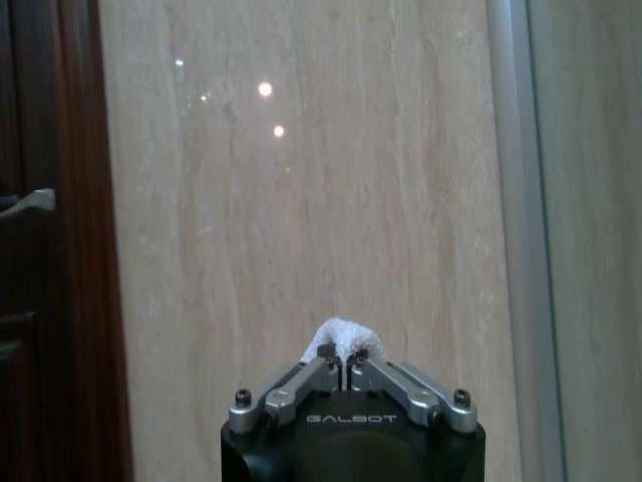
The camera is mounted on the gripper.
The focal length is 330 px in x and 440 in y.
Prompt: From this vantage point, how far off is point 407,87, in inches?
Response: 16.2

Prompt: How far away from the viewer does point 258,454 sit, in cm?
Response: 10.6

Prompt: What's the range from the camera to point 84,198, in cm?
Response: 37.7

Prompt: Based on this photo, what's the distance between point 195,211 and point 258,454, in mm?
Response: 333

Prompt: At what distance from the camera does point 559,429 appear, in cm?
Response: 37.8

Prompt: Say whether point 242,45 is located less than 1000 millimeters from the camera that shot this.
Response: yes

